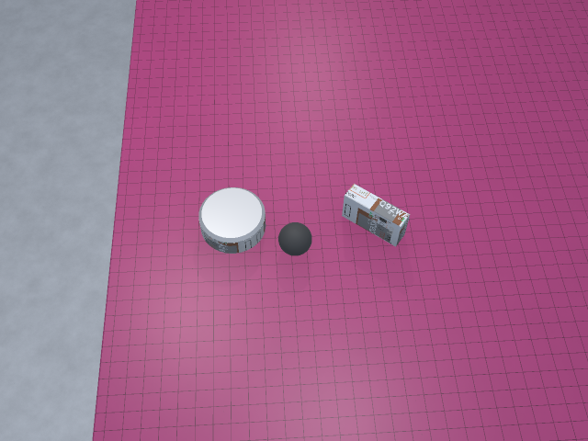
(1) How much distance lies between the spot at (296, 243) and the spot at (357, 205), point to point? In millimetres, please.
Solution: 94 mm.
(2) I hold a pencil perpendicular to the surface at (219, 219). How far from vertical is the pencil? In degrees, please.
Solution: 0 degrees.
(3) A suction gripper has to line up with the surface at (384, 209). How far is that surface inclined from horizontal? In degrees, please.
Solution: 1 degree.
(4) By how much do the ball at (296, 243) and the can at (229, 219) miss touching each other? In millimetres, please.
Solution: 23 mm.
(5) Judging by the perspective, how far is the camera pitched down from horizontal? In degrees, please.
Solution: 57 degrees.
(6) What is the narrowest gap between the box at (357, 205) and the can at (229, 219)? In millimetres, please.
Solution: 102 mm.
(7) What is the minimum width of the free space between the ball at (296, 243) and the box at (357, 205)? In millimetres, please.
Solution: 58 mm.
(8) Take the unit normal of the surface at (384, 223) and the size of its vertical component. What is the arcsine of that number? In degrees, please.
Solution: 1 degree.
